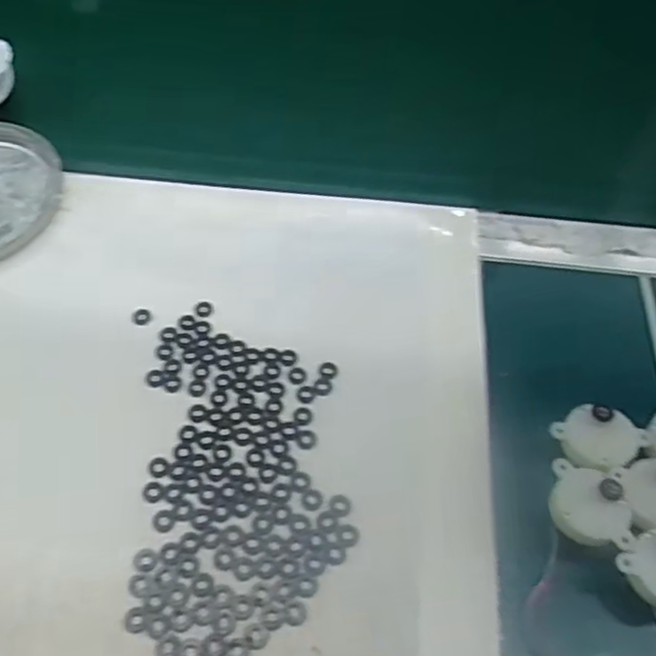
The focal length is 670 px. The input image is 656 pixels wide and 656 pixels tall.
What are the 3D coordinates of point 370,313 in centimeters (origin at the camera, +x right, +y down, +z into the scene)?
(2.5, -0.9, 40.0)

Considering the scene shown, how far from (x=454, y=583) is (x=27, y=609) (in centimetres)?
19.3

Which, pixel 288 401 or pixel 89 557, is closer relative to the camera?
pixel 89 557

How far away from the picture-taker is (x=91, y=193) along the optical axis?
0.444 m

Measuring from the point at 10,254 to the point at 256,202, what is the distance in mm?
162

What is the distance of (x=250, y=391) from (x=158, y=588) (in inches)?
4.25

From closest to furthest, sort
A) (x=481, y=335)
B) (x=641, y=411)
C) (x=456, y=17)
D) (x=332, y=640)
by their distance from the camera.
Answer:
(x=332, y=640), (x=641, y=411), (x=481, y=335), (x=456, y=17)

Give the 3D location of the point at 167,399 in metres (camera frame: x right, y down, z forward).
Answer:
(-0.087, 0.039, 0.362)

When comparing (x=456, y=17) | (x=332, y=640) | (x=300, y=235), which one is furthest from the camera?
(x=456, y=17)

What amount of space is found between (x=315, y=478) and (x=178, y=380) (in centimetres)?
9.3

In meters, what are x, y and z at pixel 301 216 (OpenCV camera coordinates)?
(-0.018, -0.074, 0.444)

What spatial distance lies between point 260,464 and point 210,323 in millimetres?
92

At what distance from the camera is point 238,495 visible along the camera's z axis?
334mm

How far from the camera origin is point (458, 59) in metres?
0.857

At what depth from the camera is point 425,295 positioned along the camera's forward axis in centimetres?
40.6

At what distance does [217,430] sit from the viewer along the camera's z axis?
0.353 m

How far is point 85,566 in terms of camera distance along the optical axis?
1.022 feet

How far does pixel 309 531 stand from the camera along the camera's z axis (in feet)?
1.068

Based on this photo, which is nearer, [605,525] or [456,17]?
[605,525]

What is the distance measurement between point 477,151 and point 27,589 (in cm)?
77.2

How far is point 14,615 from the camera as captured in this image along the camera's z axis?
0.980 feet

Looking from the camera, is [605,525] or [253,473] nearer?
[605,525]

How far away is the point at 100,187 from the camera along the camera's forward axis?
448 mm
